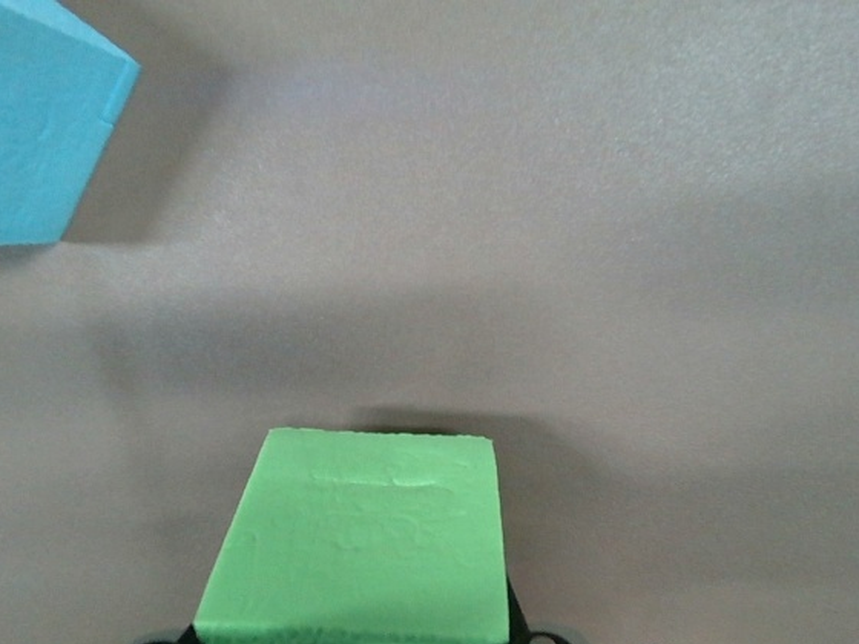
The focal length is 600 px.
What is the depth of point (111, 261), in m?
0.18
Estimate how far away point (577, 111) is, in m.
0.15
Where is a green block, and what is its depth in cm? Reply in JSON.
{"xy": [352, 617], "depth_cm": 11.0}
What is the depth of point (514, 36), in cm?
15.3
